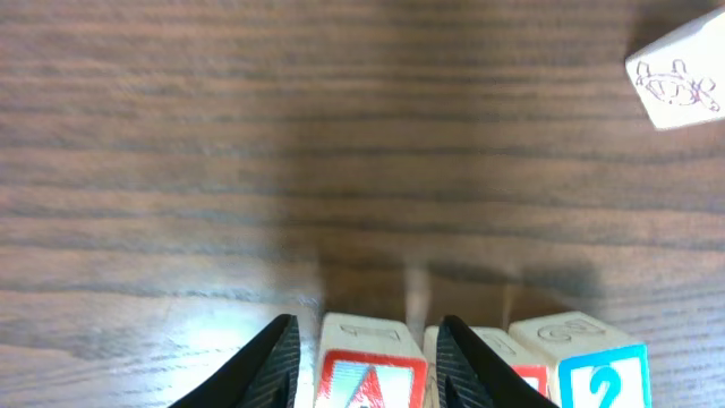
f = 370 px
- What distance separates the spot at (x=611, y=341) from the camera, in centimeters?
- The spot at (x=611, y=341) sits about 11.3 centimeters away.
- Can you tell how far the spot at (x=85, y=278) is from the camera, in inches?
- Around 4.8 inches.
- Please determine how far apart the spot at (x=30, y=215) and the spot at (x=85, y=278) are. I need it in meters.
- That's roughly 0.027 meters.
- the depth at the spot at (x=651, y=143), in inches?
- 5.6 inches or so.
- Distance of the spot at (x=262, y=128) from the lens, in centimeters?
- Estimated at 12.6 centimeters.
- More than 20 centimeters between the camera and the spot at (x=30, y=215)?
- Nope
